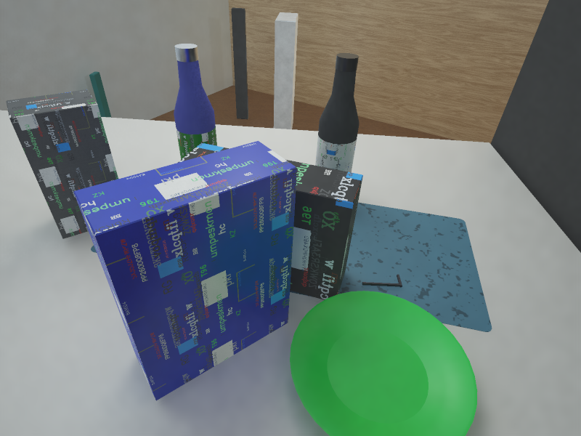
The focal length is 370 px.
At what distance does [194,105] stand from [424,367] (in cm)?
44.8

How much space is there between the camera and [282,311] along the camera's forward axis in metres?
0.404

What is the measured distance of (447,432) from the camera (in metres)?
0.318

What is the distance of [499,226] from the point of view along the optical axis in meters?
0.589

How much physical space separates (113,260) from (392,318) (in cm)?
30.9

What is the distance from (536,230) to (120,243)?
0.611 metres

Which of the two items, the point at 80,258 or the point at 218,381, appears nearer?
the point at 218,381

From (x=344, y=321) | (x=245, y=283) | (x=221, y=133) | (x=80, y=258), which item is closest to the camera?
(x=245, y=283)

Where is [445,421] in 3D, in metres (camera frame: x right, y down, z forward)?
(0.140, 0.183, 0.329)

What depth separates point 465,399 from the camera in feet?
1.121

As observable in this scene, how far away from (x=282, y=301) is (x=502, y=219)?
426 millimetres

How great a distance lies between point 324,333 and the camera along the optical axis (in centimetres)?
40.3

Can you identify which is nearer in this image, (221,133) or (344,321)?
(344,321)

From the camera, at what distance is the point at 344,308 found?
425mm

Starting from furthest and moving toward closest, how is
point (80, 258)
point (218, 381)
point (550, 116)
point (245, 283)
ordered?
point (550, 116)
point (80, 258)
point (218, 381)
point (245, 283)

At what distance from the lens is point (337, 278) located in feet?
1.391

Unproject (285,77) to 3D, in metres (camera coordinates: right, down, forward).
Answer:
(-0.034, -1.027, 2.673)

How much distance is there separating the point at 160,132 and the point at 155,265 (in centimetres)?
62.4

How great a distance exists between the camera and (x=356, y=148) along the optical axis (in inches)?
31.08

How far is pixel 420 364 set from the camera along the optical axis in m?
0.385

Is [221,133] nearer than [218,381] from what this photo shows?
No

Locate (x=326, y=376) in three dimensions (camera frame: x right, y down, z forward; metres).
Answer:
(0.036, 0.160, 0.369)

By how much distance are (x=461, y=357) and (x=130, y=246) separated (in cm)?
33.4
